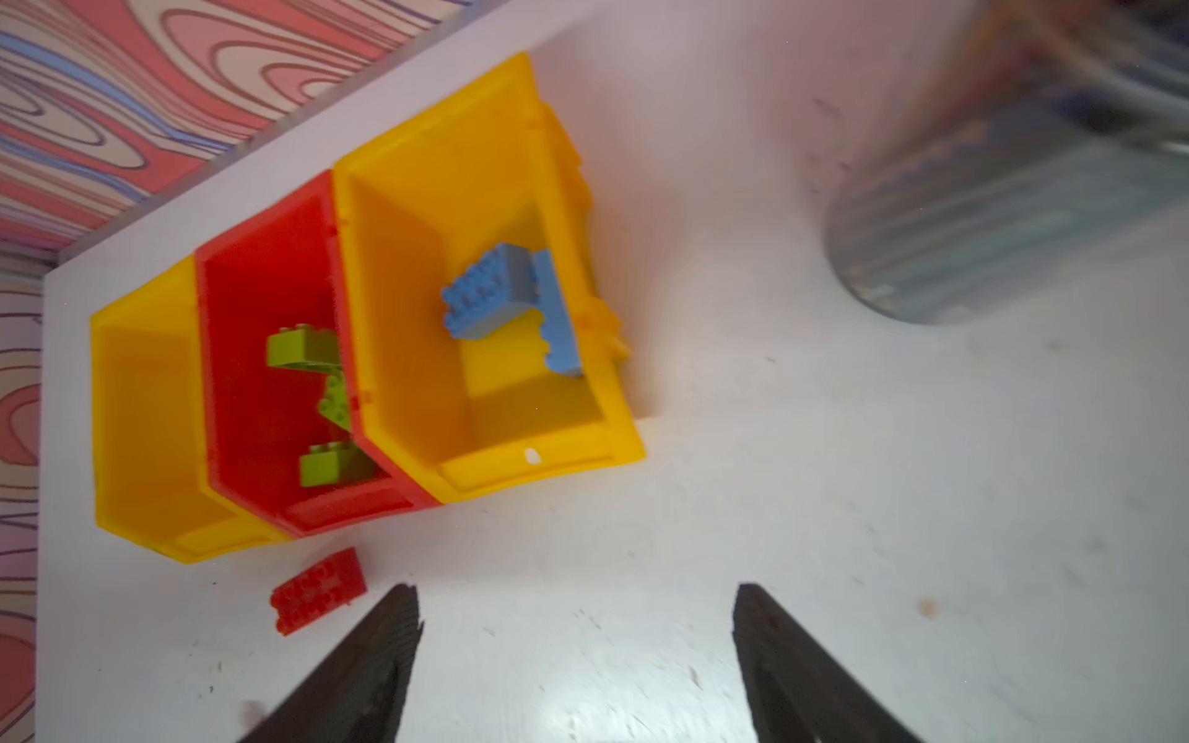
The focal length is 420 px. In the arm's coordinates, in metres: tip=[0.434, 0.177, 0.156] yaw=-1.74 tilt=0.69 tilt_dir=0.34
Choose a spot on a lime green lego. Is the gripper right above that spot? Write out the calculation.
Lime green lego: at (303, 349)
Where the gripper would land: (665, 501)
Error right in the image ≈ -0.215 m
Error up in the image ≈ 0.084 m
Image right, in the arm's axes = (cos(yaw), sin(yaw)) = (cos(-1.74), sin(-1.74)) = (-0.168, -0.986)
Image up, in the arm's axes = (-sin(yaw), cos(yaw)) = (0.986, -0.168)
Move = error right × image right + error up × image up = -0.215 × (-0.168, -0.986) + 0.084 × (0.986, -0.168) = (0.119, 0.198) m
New position = tip + move = (0.434, 0.177) + (0.119, 0.198) = (0.553, 0.375) m
Length of the move = √(0.119² + 0.198²) = 0.231 m
Lined up (within 0.02 m)? 0.231 ≥ 0.02, so no
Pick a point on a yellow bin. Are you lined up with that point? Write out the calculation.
Yellow bin: at (468, 179)
Where the gripper would land: (665, 501)
Error right in the image ≈ -0.102 m
Error up in the image ≈ 0.173 m
Image right, in the arm's axes = (cos(yaw), sin(yaw)) = (cos(-1.74), sin(-1.74)) = (-0.168, -0.986)
Image up, in the arm's axes = (-sin(yaw), cos(yaw)) = (0.986, -0.168)
Move = error right × image right + error up × image up = -0.102 × (-0.168, -0.986) + 0.173 × (0.986, -0.168) = (0.188, 0.072) m
New position = tip + move = (0.434, 0.177) + (0.188, 0.072) = (0.622, 0.249) m
Length of the move = √(0.188² + 0.072²) = 0.201 m
Lined up (within 0.02 m)? 0.201 ≥ 0.02, so no
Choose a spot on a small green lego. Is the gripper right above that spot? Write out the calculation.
Small green lego: at (332, 406)
Where the gripper would land: (665, 501)
Error right in the image ≈ -0.221 m
Error up in the image ≈ 0.052 m
Image right, in the arm's axes = (cos(yaw), sin(yaw)) = (cos(-1.74), sin(-1.74)) = (-0.168, -0.986)
Image up, in the arm's axes = (-sin(yaw), cos(yaw)) = (0.986, -0.168)
Move = error right × image right + error up × image up = -0.221 × (-0.168, -0.986) + 0.052 × (0.986, -0.168) = (0.088, 0.209) m
New position = tip + move = (0.434, 0.177) + (0.088, 0.209) = (0.522, 0.386) m
Length of the move = √(0.088² + 0.209²) = 0.227 m
Lined up (within 0.02 m)? 0.227 ≥ 0.02, so no
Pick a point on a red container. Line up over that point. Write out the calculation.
Red container: at (270, 285)
Where the gripper would land: (665, 501)
Error right in the image ≈ -0.259 m
Error up in the image ≈ 0.130 m
Image right, in the arm's axes = (cos(yaw), sin(yaw)) = (cos(-1.74), sin(-1.74)) = (-0.168, -0.986)
Image up, in the arm's axes = (-sin(yaw), cos(yaw)) = (0.986, -0.168)
Move = error right × image right + error up × image up = -0.259 × (-0.168, -0.986) + 0.130 × (0.986, -0.168) = (0.172, 0.234) m
New position = tip + move = (0.434, 0.177) + (0.172, 0.234) = (0.606, 0.411) m
Length of the move = √(0.172² + 0.234²) = 0.290 m
Lined up before moving (within 0.02 m)? 0.290 ≥ 0.02, so no
